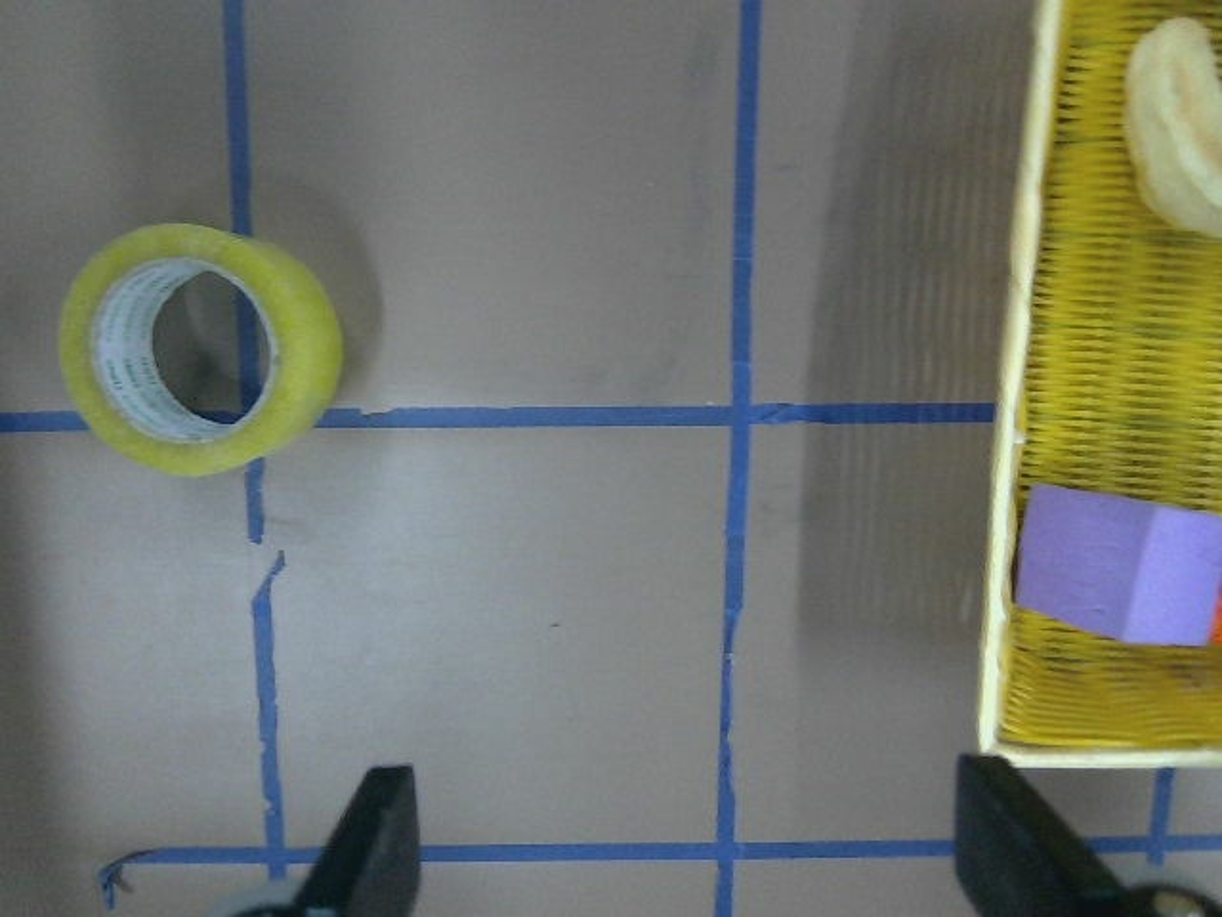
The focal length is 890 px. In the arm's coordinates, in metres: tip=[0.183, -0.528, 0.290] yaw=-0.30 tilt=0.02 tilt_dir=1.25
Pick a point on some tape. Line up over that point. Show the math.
Tape: pixel (125, 285)
Spot straight below the gripper: (640, 521)
Offset right in the image: about -0.224 m
Offset up in the image: about 0.119 m
Image right, in the arm's axes = (cos(yaw), sin(yaw)) = (cos(-0.30), sin(-0.30)) = (0.955, -0.296)
Image up, in the arm's axes = (-sin(yaw), cos(yaw)) = (0.296, 0.955)
Move = offset right * image right + offset up * image up = -0.224 * (0.955, -0.296) + 0.119 * (0.296, 0.955) = (-0.179, 0.180) m
New position = tip + move = (0.183, -0.528) + (-0.179, 0.180) = (0.004, -0.348) m
Length of the move = sqrt((-0.179)^2 + 0.180^2) = 0.254 m
Lined up already (within 0.02 m)? 0.254 >= 0.02, so no
